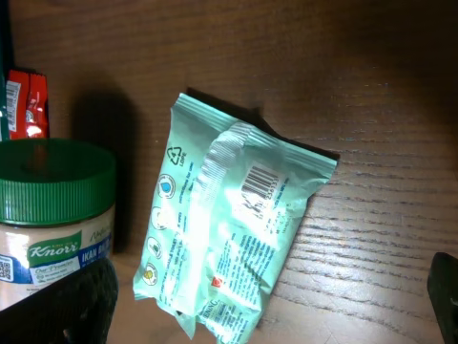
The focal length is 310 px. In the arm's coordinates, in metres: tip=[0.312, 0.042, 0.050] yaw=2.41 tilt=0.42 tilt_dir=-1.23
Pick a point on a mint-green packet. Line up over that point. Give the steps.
Mint-green packet: pixel (239, 181)
Where the gripper would land: (315, 214)
Gap right in the picture ≈ -0.032 m
Gap up in the picture ≈ 0.019 m
Picture right, in the arm's axes = (cos(yaw), sin(yaw)) = (cos(2.41), sin(2.41)) = (-0.744, 0.668)
Picture up, in the arm's axes = (-sin(yaw), cos(yaw)) = (-0.668, -0.744)
Move = gap right · picture right + gap up · picture up = -0.032 · (-0.744, 0.668) + 0.019 · (-0.668, -0.744) = (0.011, -0.036) m
Target = tip + move = (0.312, 0.042) + (0.011, -0.036) = (0.323, 0.006) m
Distance to move = √(0.011² + (-0.036)²) = 0.038 m
Lined up already (within 0.02 m)? 0.038 ≥ 0.02, so no
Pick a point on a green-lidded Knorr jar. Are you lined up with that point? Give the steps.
Green-lidded Knorr jar: pixel (42, 180)
Where the gripper would land: (315, 214)
Gap right in the picture ≈ -0.121 m
Gap up in the picture ≈ 0.018 m
Picture right, in the arm's axes = (cos(yaw), sin(yaw)) = (cos(2.41), sin(2.41)) = (-0.744, 0.668)
Picture up, in the arm's axes = (-sin(yaw), cos(yaw)) = (-0.668, -0.744)
Move = gap right · picture right + gap up · picture up = -0.121 · (-0.744, 0.668) + 0.018 · (-0.668, -0.744) = (0.078, -0.094) m
Target = tip + move = (0.312, 0.042) + (0.078, -0.094) = (0.390, -0.052) m
Distance to move = √(0.078² + (-0.094)²) = 0.122 m
Lined up (within 0.02 m)? 0.122 ≥ 0.02, so no
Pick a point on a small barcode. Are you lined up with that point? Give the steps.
Small barcode: pixel (260, 182)
Where the gripper would land: (315, 214)
Gap right in the picture ≈ -0.022 m
Gap up in the picture ≈ 0.018 m
Picture right, in the arm's axes = (cos(yaw), sin(yaw)) = (cos(2.41), sin(2.41)) = (-0.744, 0.668)
Picture up, in the arm's axes = (-sin(yaw), cos(yaw)) = (-0.668, -0.744)
Move = gap right · picture right + gap up · picture up = -0.022 · (-0.744, 0.668) + 0.018 · (-0.668, -0.744) = (0.004, -0.028) m
Target = tip + move = (0.312, 0.042) + (0.004, -0.028) = (0.316, 0.014) m
Distance to move = √(0.004² + (-0.028)²) = 0.028 m
Lined up (within 0.02 m)? 0.028 ≥ 0.02, so no
